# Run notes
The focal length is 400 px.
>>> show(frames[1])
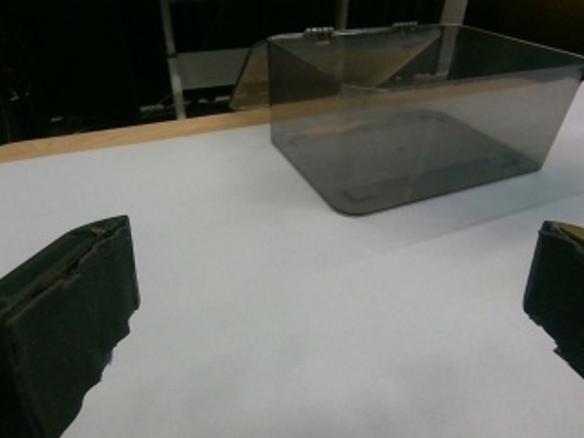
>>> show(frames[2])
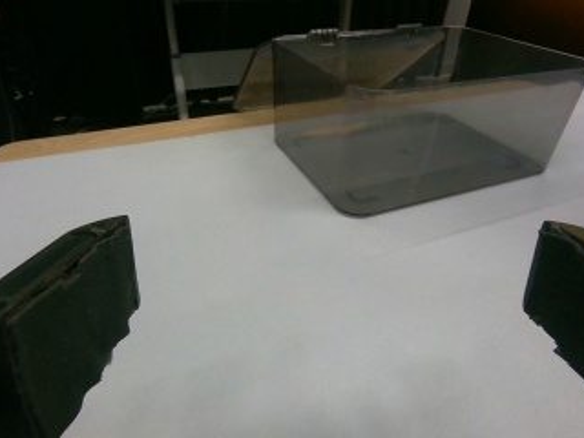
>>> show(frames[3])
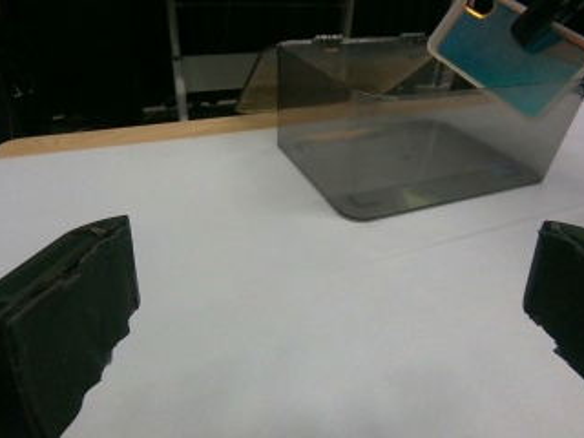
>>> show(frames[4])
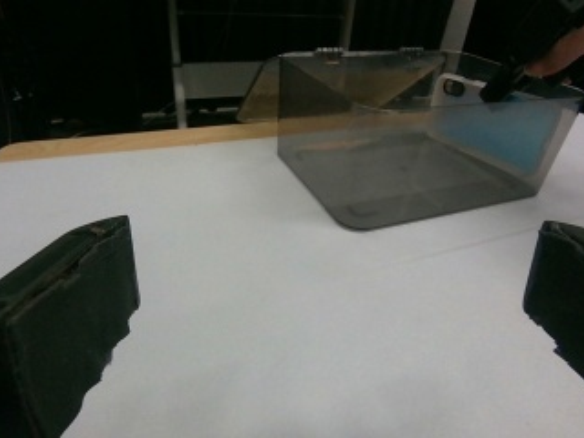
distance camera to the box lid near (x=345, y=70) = 0.414 m.
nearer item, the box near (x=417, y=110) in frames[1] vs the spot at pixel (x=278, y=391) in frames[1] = The spot at pixel (x=278, y=391) in frames[1].
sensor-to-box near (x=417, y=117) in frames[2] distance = 0.269 m.
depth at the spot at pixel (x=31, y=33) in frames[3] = 1.569 m.
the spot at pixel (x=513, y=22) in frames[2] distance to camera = 1.362 m.
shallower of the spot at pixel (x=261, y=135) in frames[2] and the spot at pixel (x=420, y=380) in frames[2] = The spot at pixel (x=420, y=380) in frames[2].
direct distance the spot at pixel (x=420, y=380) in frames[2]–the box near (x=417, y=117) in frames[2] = 0.168 m.
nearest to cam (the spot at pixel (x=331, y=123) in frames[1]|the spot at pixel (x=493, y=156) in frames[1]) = The spot at pixel (x=331, y=123) in frames[1].
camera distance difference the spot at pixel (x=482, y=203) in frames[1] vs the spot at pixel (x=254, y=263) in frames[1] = 0.062 m.
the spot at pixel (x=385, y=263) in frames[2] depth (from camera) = 0.265 m.
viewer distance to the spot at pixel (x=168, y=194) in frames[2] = 0.328 m.
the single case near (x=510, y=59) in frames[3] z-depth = 0.363 m.
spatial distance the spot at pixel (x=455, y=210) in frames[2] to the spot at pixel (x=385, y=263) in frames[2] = 0.094 m.
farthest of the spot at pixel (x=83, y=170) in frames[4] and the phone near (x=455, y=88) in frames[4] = The phone near (x=455, y=88) in frames[4].
